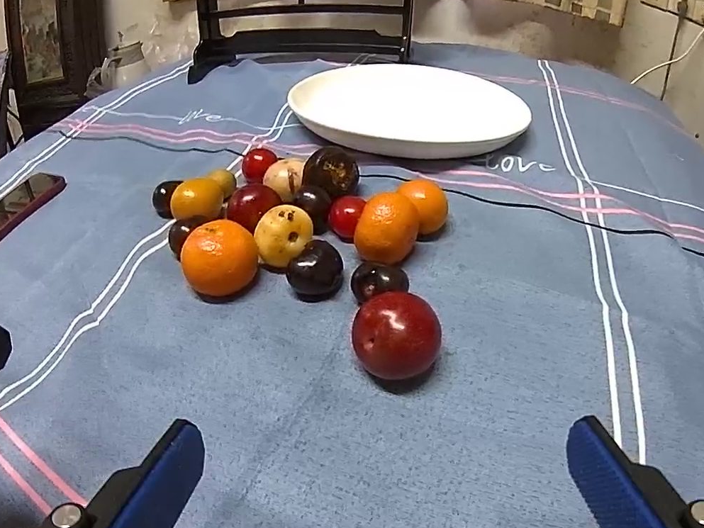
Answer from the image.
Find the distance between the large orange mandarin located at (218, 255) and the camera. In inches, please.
8.9 inches, roughly.
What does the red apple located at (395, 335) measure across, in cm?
Roughly 4.1 centimetres.
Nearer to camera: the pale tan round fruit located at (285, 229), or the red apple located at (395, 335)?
It looks like the red apple is nearer.
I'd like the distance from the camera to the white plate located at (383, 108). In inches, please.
18.4 inches or so.
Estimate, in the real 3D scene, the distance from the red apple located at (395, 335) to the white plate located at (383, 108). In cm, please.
Estimated: 36.2 centimetres.
